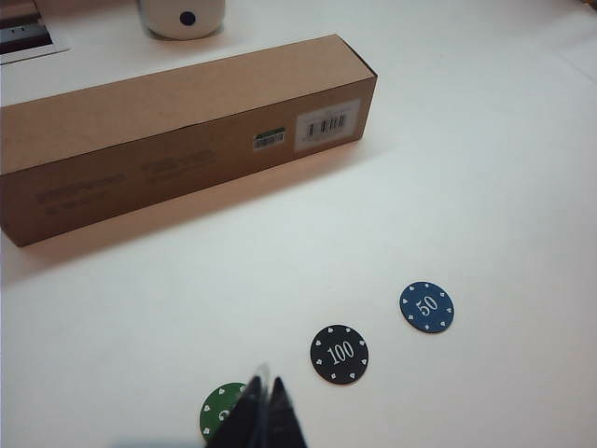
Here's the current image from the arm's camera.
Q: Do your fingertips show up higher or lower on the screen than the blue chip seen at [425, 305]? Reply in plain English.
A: In the image, the fingertips appear lower than the blue chip seen at [425, 305].
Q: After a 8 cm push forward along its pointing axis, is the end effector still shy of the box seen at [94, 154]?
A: Yes.
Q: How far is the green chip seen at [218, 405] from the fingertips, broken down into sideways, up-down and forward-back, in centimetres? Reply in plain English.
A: It needs 4.4 cm to the left, 13.8 cm down and 10.5 cm forward.
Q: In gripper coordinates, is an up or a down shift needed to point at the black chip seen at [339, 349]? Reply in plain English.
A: To aim directly at the black chip seen at [339, 349], the end effector must shift, in its own frame, down.
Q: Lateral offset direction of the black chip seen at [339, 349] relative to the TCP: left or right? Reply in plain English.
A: It's right for the black chip seen at [339, 349].
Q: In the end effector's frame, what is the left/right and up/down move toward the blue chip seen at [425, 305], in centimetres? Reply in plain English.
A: In gripper coordinates, pointing the fingers straight at the blue chip seen at [425, 305] calls for a shift of 9.3 cm to the right and 11.9 cm down.
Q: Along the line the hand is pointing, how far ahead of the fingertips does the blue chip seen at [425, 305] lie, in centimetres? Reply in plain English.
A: The blue chip seen at [425, 305] is 17.5 cm ahead.
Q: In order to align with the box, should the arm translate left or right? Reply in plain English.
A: left
